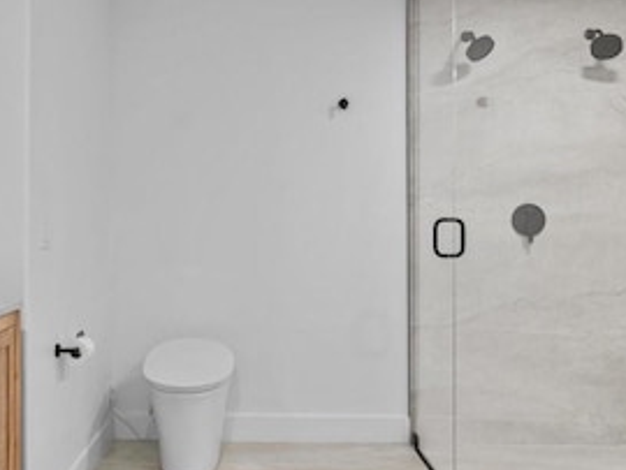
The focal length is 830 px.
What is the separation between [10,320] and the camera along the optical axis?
2.41m

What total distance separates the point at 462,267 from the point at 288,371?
1371mm

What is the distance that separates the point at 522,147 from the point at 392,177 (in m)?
1.83

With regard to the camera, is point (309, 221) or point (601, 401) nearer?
point (601, 401)

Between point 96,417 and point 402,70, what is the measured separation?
91.1 inches

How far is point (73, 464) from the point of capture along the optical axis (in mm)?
3270

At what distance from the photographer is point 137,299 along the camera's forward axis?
167 inches

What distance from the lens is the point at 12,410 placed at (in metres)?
2.40

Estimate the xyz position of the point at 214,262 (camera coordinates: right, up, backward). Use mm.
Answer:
(-521, -145, -4284)

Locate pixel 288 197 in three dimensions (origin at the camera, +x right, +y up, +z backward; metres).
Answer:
(-0.14, 0.19, -4.31)

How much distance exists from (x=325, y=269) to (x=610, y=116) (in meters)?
2.48

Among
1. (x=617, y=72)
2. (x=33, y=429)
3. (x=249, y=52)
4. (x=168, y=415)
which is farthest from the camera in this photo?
(x=249, y=52)

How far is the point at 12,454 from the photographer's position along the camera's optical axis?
7.90 feet

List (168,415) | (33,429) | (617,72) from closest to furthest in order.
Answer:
(617,72), (33,429), (168,415)

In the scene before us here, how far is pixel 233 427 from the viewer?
4.29m

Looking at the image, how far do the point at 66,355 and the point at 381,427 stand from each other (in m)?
1.85

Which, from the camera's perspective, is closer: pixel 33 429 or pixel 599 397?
pixel 599 397

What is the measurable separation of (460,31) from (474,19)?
0.67ft

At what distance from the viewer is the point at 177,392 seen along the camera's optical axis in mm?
3511

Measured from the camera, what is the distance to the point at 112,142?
4.21m

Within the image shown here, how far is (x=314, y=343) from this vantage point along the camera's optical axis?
14.2 ft

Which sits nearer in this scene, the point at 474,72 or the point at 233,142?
the point at 474,72

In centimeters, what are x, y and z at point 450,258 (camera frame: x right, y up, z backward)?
(54, -9, -347)
